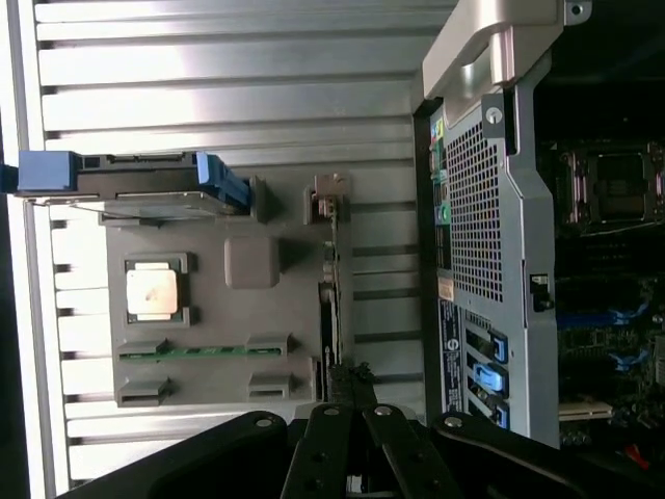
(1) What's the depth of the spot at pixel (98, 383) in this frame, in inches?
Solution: Somewhere near 14.7 inches.
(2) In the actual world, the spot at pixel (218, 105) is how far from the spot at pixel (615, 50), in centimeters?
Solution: They're about 31.6 centimeters apart.
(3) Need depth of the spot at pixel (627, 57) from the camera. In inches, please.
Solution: 12.2 inches.
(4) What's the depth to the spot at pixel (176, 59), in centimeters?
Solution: 36.6 centimeters, roughly.
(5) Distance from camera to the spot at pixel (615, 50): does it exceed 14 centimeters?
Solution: Yes
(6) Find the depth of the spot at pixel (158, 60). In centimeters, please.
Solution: 36.6 centimeters or so.
